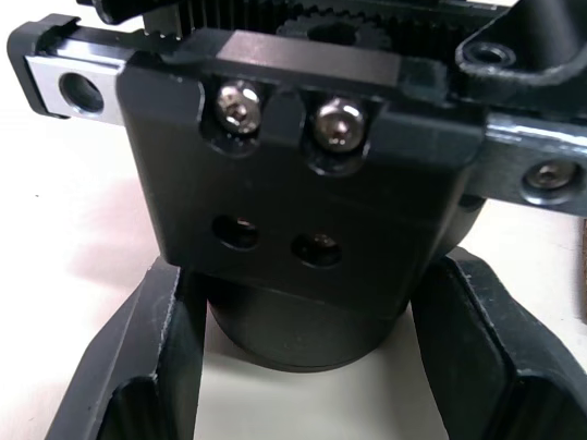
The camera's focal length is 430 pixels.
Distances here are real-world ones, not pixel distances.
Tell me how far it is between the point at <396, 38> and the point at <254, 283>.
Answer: 4.1 cm
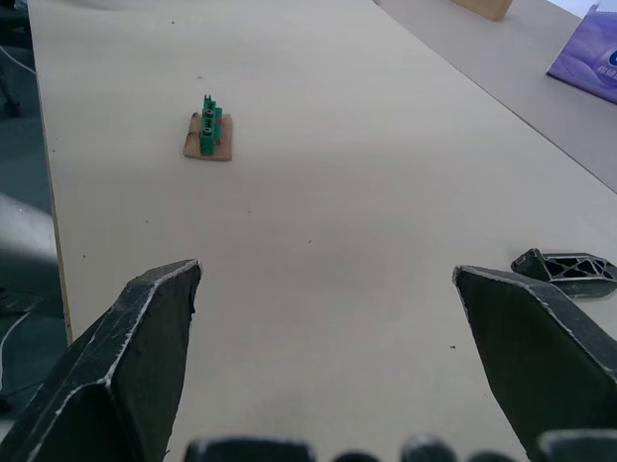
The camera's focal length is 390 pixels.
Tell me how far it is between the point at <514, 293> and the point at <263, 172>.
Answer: 19.4 cm
